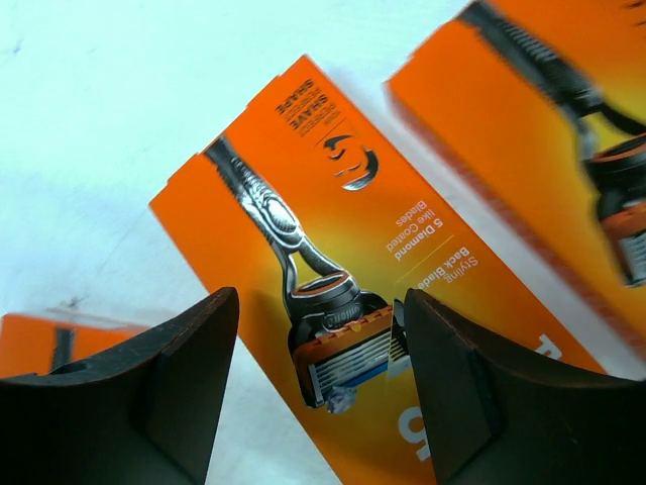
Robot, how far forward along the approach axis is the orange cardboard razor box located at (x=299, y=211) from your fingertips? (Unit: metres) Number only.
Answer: 0.030
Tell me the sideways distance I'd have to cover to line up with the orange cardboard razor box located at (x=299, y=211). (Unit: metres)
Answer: 0.006 to the left
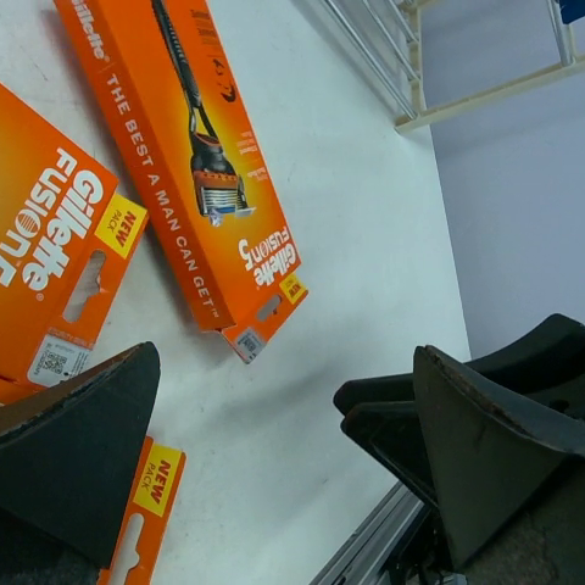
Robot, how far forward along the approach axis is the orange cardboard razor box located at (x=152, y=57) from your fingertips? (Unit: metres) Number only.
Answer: 0.162
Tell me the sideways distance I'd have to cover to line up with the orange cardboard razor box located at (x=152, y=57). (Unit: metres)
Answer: 0.073 to the left
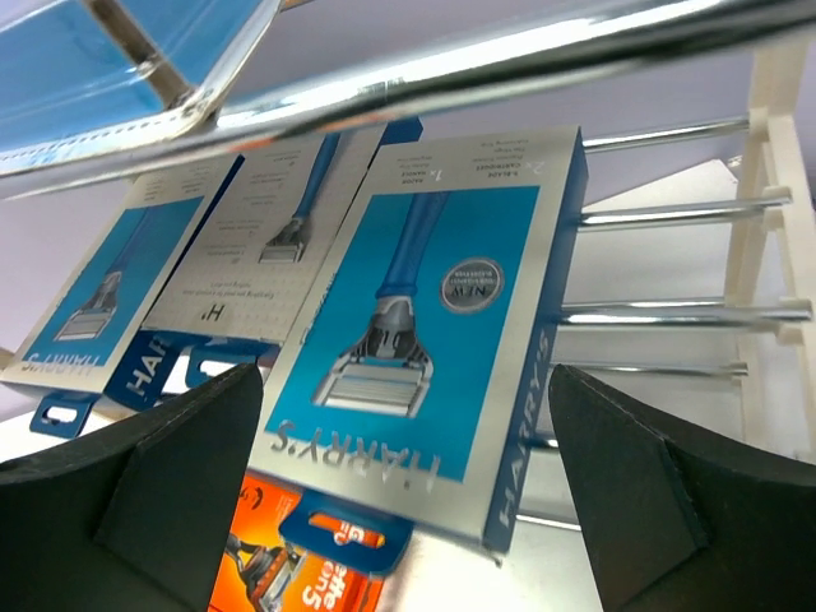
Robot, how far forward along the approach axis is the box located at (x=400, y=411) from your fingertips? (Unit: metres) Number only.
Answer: 0.010
